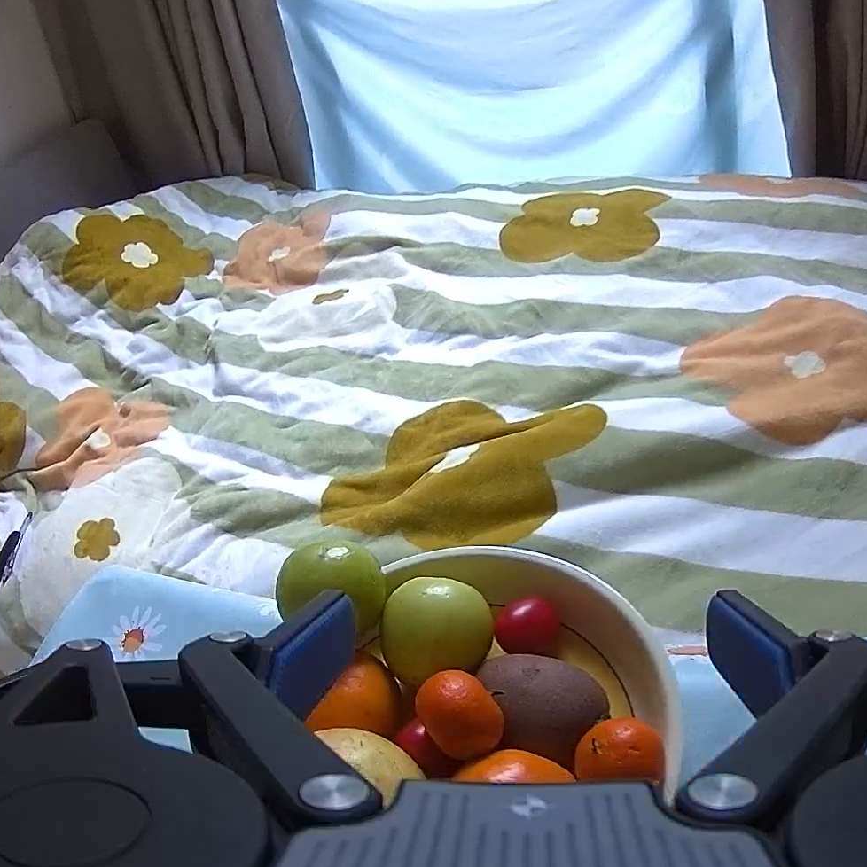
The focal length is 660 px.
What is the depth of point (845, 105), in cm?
111.4
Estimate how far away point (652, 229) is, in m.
0.99
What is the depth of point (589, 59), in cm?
127.9
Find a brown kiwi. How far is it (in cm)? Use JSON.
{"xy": [546, 698], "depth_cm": 26.9}
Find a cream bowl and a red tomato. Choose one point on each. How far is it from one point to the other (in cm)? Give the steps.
Cream bowl: pixel (646, 653), depth ≈ 28.3 cm
Red tomato: pixel (528, 625), depth ≈ 30.6 cm
Offset across the image ≈ 5.3 cm
Depth offset = 30.6 − 28.3 = 2.3 cm
Total distance = √(offset across the image² + depth offset²) = √(5.3² + 2.3²) = 5.8 cm
